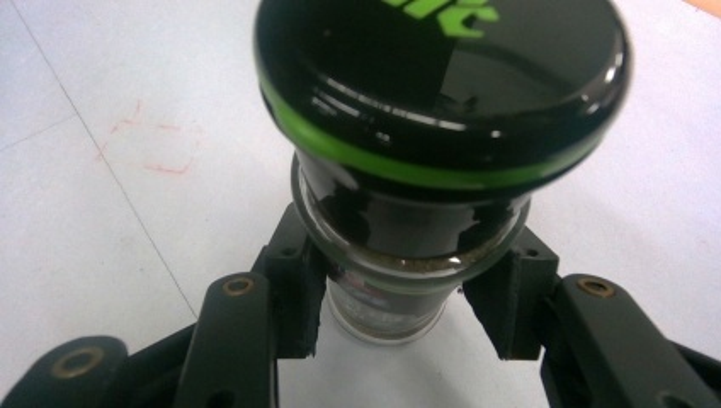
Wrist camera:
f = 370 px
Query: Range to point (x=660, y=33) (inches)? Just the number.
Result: 7.8
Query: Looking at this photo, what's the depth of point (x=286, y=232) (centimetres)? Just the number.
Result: 8.0
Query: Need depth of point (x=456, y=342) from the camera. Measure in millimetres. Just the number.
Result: 124
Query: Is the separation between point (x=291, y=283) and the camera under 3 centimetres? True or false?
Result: false
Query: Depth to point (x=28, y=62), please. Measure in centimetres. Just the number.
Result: 18.9
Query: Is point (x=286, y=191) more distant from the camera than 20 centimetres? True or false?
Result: false
